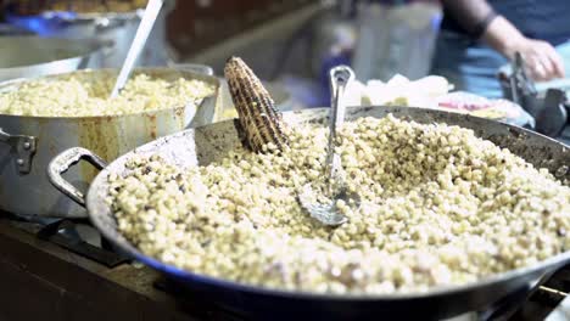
From the camera, how far is the pot handle at (66,164)? [m] Leave out the unit.
1.39

From the camera, how far is the spoon handle at (336,112)? [m] Leave out the unit.
1.46

From the camera, how far is the spot at pixel (559,153)? [m] Leave out the unit.
1.47

From the camera, how far is the spot at pixel (77,221)? [m] Leave out the unit.
1.62

